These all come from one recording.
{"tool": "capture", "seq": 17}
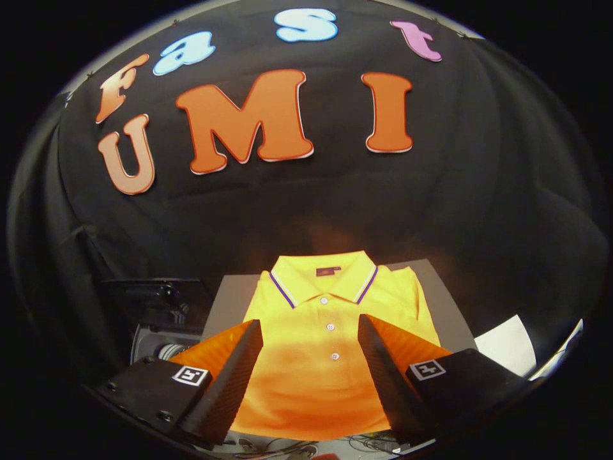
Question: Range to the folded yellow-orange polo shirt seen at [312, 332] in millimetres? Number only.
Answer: 227

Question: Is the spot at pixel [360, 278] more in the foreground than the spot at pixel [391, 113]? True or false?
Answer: True

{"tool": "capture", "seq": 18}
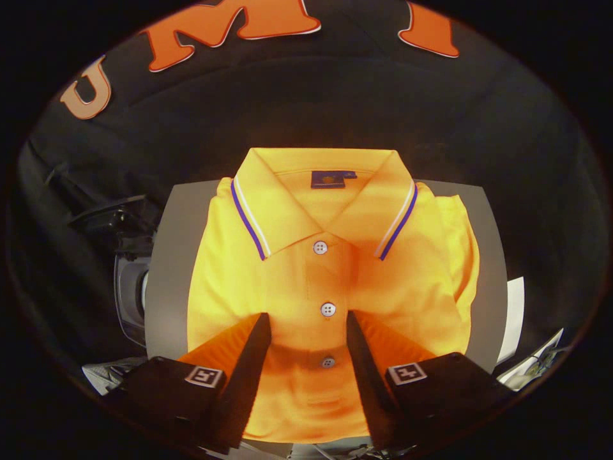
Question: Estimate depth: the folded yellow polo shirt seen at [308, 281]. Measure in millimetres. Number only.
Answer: 142

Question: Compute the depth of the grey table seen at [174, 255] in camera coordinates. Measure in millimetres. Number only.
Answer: 175

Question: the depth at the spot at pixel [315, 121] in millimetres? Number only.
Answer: 502

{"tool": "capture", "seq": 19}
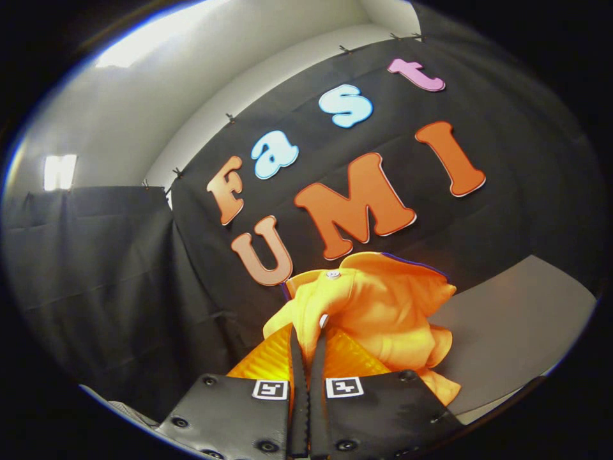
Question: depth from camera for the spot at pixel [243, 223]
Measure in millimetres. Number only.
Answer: 1036

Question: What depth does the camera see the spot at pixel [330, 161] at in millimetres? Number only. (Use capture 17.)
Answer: 616

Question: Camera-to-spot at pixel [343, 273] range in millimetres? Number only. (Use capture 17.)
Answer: 321

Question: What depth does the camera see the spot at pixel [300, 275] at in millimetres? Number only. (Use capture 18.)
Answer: 144

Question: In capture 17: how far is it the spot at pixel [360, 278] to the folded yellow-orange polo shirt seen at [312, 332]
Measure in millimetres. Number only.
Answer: 122

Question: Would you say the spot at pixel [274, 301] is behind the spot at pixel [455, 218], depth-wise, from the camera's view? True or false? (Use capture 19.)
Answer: True

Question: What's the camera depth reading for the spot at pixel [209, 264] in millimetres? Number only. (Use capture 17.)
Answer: 836

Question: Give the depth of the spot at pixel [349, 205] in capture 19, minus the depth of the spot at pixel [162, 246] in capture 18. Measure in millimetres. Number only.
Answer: 587

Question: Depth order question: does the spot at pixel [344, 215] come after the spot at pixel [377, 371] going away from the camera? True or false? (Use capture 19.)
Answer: True

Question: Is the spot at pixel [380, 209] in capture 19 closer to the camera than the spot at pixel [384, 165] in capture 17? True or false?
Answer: False

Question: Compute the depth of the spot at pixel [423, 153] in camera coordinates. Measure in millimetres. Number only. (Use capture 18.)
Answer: 578

